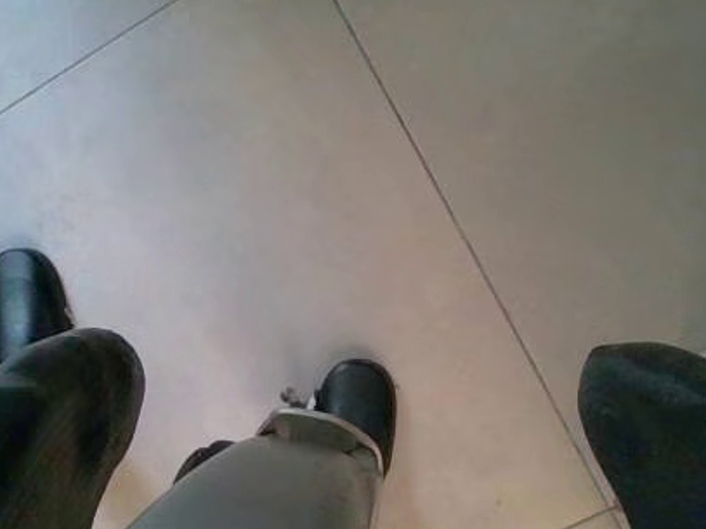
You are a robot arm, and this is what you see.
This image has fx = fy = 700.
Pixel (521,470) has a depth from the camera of 62.1 centimetres.
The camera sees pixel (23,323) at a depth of 60.6 centimetres.
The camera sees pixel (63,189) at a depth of 63.7 centimetres.
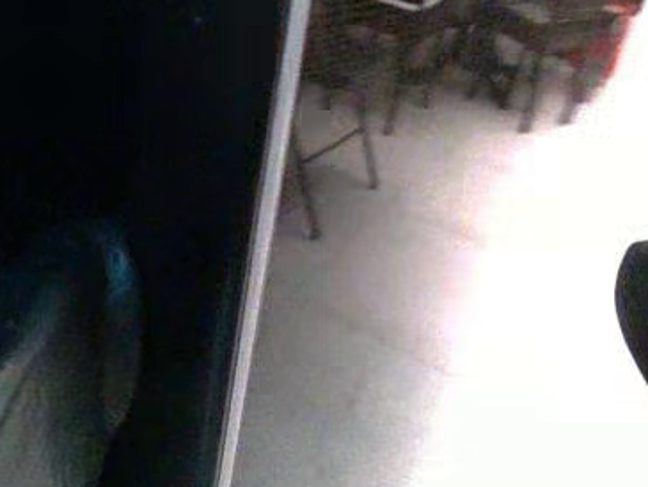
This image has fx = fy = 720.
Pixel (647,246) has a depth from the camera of 9.7 centimetres.
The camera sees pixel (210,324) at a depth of 9.9 centimetres.
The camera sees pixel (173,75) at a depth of 8.3 centimetres.
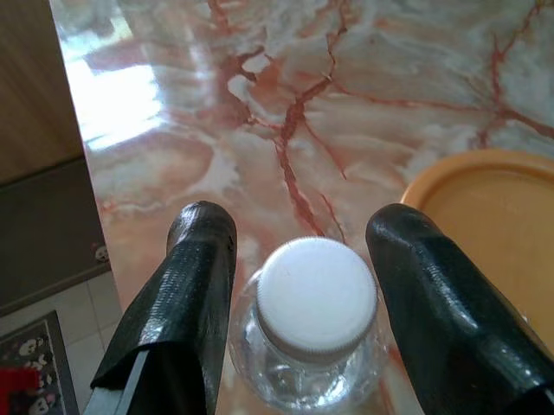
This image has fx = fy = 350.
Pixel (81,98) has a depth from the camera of 30.8 centimetres.
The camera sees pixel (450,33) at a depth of 36.3 centimetres.
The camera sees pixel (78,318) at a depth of 94.1 centimetres.
